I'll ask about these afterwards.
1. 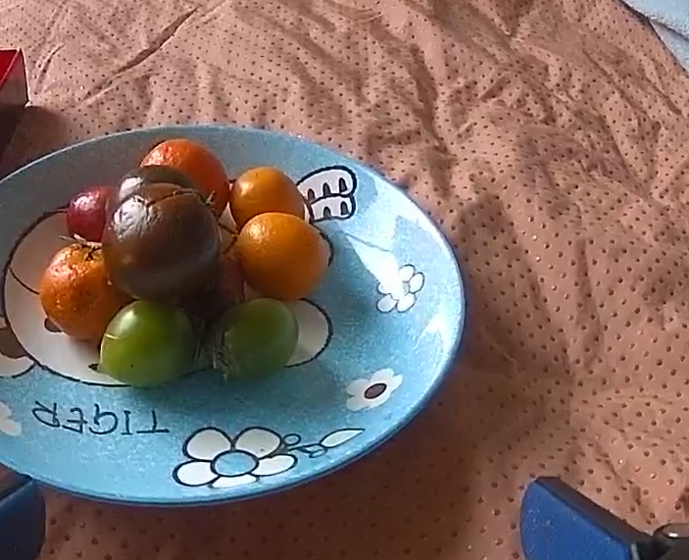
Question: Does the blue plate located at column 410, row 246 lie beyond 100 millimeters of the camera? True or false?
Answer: true

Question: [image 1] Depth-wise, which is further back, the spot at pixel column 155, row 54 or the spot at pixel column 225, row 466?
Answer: the spot at pixel column 155, row 54

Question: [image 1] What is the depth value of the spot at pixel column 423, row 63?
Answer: 423 millimeters

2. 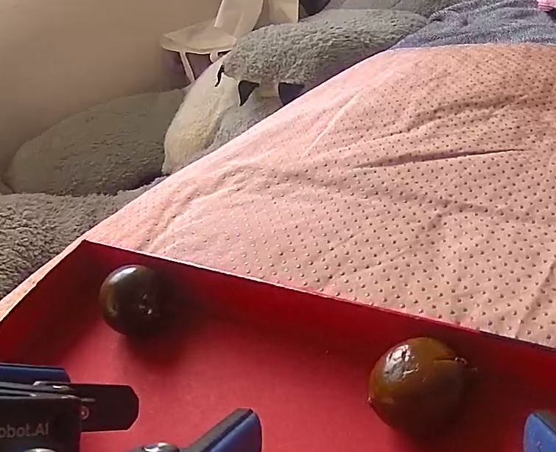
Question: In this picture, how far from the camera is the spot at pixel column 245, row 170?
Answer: 403 millimeters

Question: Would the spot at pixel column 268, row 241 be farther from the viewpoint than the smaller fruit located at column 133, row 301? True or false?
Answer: true

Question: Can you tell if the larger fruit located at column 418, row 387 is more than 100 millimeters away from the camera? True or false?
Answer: true

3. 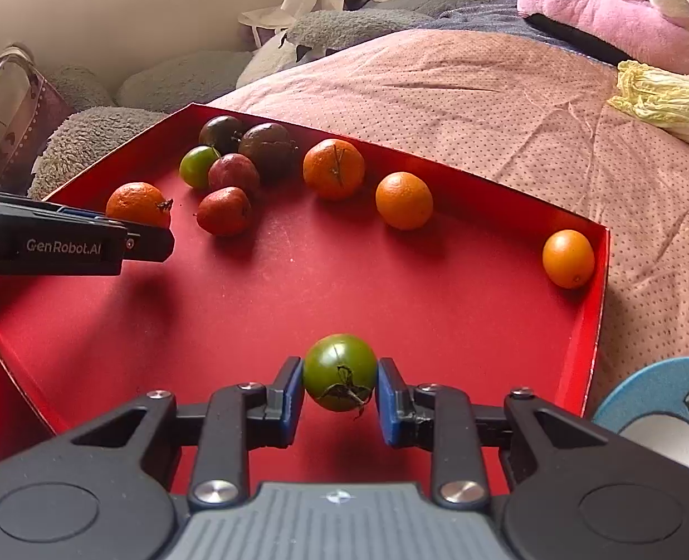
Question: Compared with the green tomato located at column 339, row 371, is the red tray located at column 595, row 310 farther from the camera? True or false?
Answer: true

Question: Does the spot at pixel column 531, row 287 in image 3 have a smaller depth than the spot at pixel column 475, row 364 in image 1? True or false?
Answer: true

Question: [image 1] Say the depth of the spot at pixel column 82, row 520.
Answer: 216 millimeters

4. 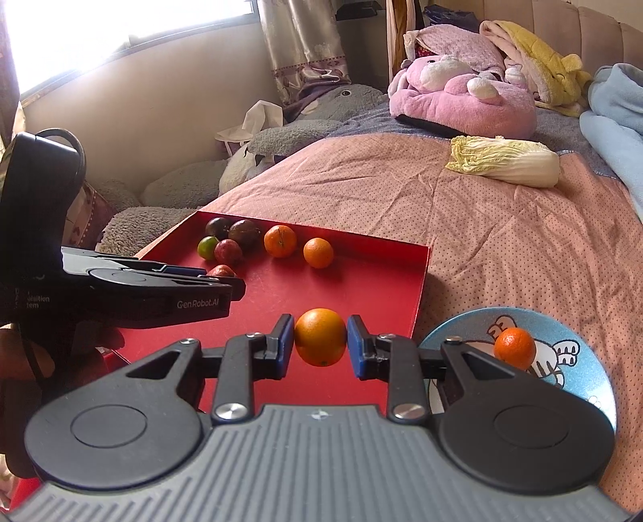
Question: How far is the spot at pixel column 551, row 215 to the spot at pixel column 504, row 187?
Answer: 96 millimeters

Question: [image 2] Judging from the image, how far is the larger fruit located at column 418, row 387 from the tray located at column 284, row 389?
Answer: 71 millimeters

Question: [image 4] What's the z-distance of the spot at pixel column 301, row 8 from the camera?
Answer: 1172 millimeters

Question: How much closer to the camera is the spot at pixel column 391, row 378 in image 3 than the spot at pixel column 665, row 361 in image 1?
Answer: 161 millimeters

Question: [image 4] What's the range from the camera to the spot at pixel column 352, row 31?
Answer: 1538 millimeters

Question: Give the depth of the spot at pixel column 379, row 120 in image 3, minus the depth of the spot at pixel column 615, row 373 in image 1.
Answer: 59 millimeters

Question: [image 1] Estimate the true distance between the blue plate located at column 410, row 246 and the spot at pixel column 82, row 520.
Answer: 164 millimeters

